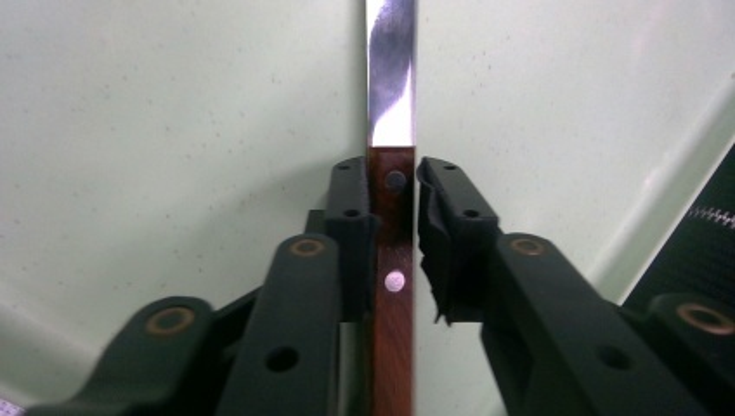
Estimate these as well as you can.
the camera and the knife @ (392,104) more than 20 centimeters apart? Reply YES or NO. NO.
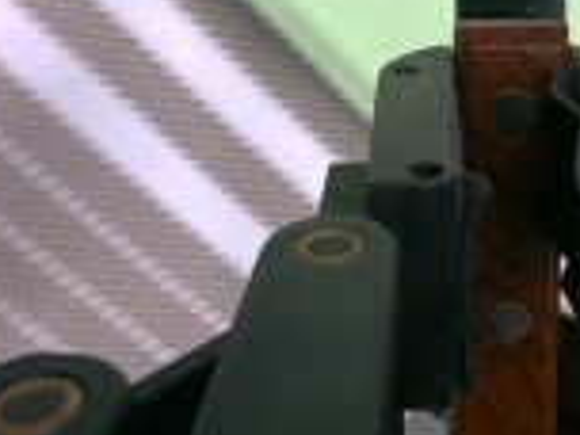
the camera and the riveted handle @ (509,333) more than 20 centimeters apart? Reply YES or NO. NO.
